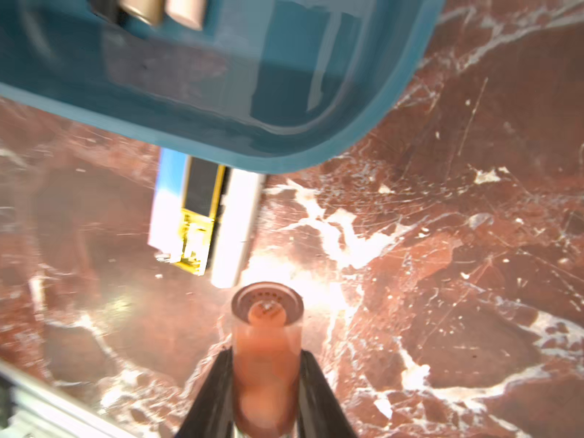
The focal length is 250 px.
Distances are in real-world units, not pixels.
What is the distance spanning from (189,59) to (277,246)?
123 millimetres

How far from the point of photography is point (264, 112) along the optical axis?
147 mm

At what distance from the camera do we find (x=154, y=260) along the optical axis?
0.185m

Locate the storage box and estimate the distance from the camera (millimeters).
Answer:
(164, 136), 95 millimeters

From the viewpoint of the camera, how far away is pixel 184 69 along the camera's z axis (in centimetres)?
14.6

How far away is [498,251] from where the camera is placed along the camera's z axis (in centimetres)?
15.5

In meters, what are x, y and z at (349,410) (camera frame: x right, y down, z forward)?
(0.043, 0.137, 0.195)

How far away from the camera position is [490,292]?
161 millimetres

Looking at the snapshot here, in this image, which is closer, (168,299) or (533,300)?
(533,300)

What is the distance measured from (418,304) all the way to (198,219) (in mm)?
149

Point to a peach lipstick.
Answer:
(267, 326)

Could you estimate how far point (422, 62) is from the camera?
0.137 meters

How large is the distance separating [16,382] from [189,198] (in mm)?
332

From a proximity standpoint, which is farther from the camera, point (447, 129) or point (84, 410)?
point (84, 410)

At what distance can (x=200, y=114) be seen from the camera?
151mm

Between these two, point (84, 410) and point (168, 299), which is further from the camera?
point (84, 410)

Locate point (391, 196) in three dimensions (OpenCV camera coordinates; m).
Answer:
(0.057, -0.012, 0.154)

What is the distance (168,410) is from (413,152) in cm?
28.8

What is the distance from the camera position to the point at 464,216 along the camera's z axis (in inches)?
6.01

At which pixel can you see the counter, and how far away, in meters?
(452, 303), 0.165 meters
